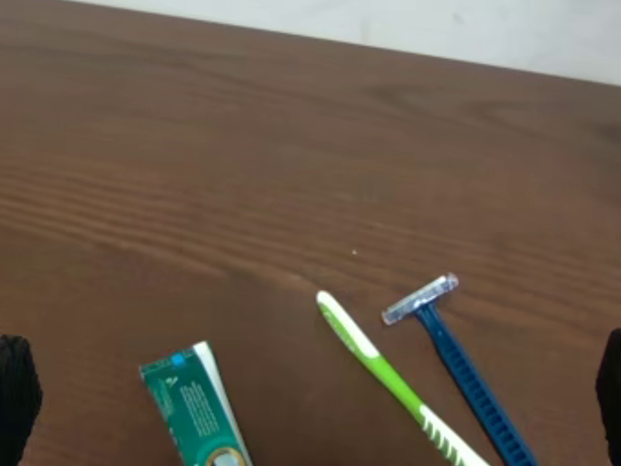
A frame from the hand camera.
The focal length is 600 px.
Q: teleop check: sideways distance from claw to the green toothpaste tube? Roughly is fine. Write numbers in words.
A: Left: five centimetres
Q: teleop check: sideways distance from claw to the green toothbrush? Roughly is fine. Write numbers in words.
A: Right: six centimetres
Q: From the fingertips, how far forward (along the gripper axis) is the green toothpaste tube? Roughly is fine. Write numbers in words.
A: Twelve centimetres
Q: How far forward must the end effector still travel before its fingertips come level with the green toothbrush? Roughly is fine. Write numbers in words.
A: Nine centimetres
